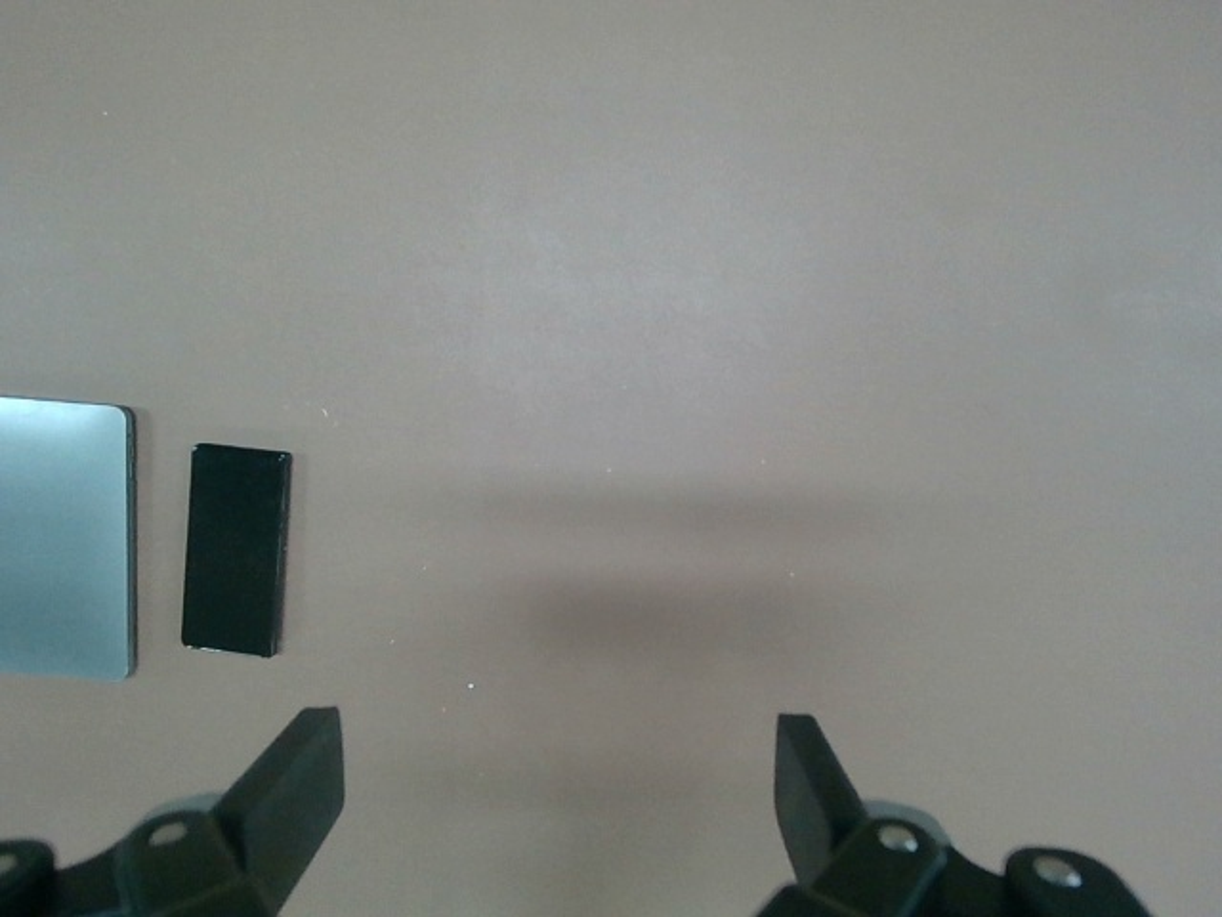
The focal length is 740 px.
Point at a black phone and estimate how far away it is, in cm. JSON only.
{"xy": [237, 549], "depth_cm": 55.0}
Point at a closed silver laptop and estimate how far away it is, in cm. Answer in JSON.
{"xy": [60, 535], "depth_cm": 55.0}
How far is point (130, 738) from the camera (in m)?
0.58
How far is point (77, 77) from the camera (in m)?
0.52
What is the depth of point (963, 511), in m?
0.54
